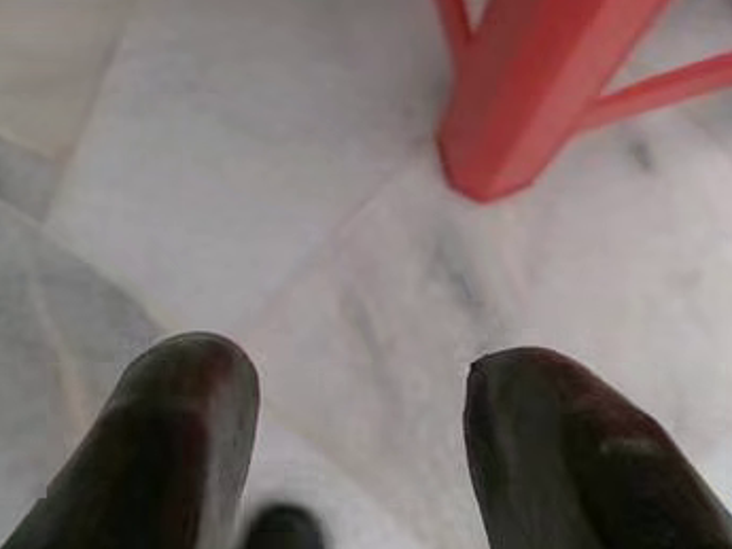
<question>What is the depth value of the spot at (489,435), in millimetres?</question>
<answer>92 millimetres</answer>
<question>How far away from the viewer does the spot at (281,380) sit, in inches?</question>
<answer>26.1 inches</answer>
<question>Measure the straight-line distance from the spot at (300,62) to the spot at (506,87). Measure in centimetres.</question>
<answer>24.5 centimetres</answer>
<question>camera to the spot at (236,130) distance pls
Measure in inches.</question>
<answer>27.2 inches</answer>
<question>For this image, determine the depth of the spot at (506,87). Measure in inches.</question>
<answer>19.8 inches</answer>
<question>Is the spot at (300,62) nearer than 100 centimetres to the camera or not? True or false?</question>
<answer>True</answer>
